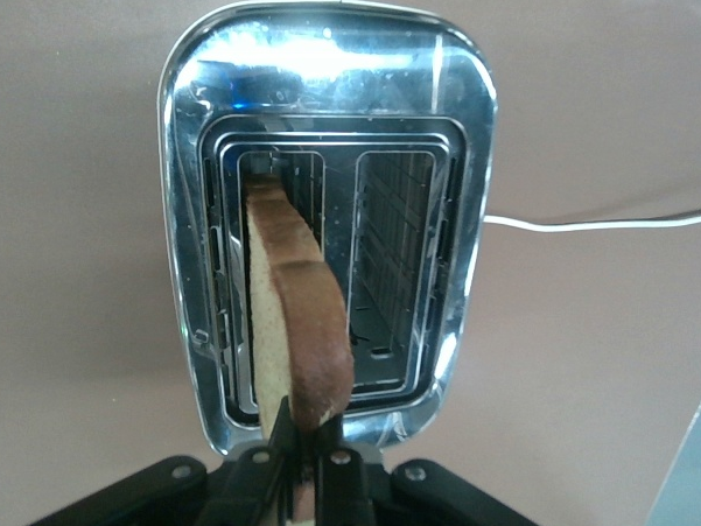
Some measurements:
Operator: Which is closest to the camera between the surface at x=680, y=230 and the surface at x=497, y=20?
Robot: surface at x=497, y=20
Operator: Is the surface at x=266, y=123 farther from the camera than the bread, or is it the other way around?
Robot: surface at x=266, y=123
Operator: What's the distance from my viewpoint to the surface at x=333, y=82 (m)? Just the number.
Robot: 0.182
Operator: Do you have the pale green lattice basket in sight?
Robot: no
